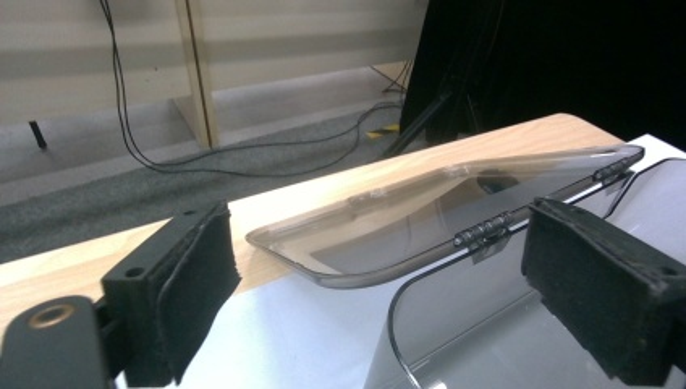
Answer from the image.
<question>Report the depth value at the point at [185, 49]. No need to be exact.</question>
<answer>112 centimeters or so.</answer>
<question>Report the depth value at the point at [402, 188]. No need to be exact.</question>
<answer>34 centimeters or so.</answer>
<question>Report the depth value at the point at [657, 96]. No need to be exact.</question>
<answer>94 centimeters or so.</answer>
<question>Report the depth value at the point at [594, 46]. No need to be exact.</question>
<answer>104 centimeters or so.</answer>
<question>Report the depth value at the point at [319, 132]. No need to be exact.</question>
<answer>161 centimeters or so.</answer>
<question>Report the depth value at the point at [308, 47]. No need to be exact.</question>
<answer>137 centimeters or so.</answer>
